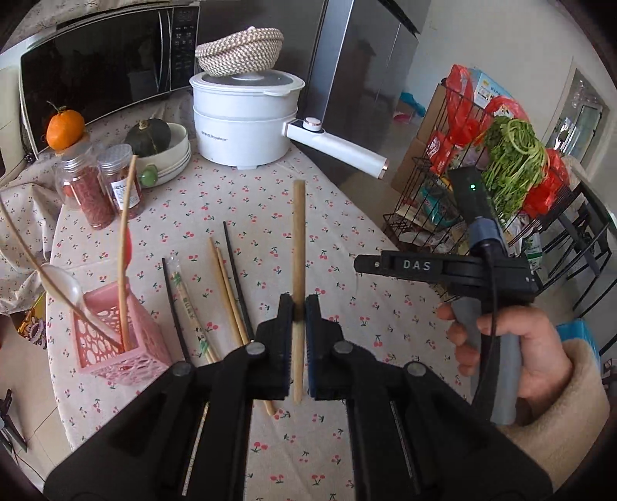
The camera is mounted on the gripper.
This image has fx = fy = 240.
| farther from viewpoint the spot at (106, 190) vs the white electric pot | white electric pot |
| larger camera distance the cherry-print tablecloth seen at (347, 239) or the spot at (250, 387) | cherry-print tablecloth seen at (347, 239) |
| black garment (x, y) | No black garment visible |
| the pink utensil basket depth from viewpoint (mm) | 167 |
